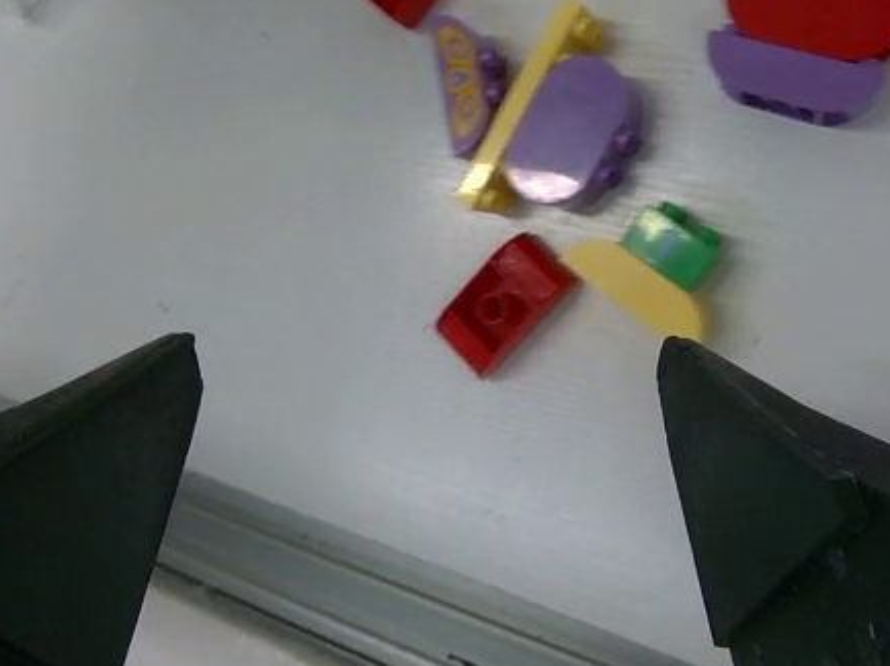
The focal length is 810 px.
If a loop walks image rows from top to bottom, which of the green lego near (669, 238) or the yellow bar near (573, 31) does it hit last?
=> The green lego.
If y grows downward from the top of the photo, does the green lego near (669, 238) have a smaller y than the yellow bar?
=> No.
